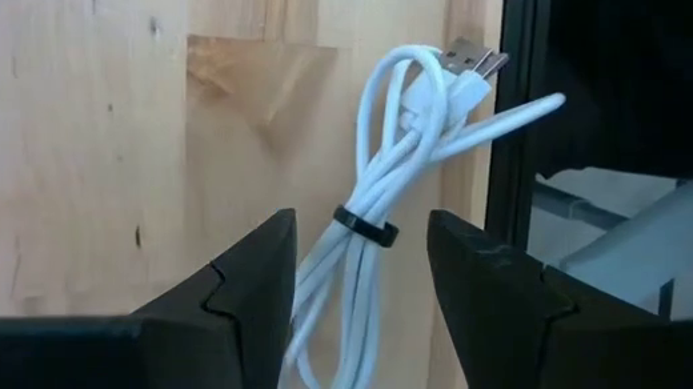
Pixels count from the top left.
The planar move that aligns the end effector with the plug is 0.9 inches right and 1.5 inches up.
